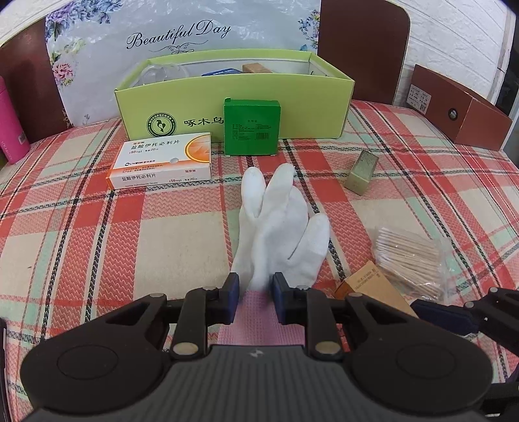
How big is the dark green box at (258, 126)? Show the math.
Physical size ≈ 5.9 cm
Edges: (224, 126), (279, 126)
Size in the image = 279 - 224 = 55 px
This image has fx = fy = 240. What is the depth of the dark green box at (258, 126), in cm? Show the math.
Depth = focal length × physical size / size in the image = 240 × 5.9 / 55 = 25.7 cm
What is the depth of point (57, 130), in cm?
34.0
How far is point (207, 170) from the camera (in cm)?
22.9
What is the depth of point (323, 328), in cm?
7.0
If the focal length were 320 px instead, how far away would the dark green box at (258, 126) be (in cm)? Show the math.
Depth = focal length × physical size / size in the image = 320 × 5.9 / 55 = 34.3 cm
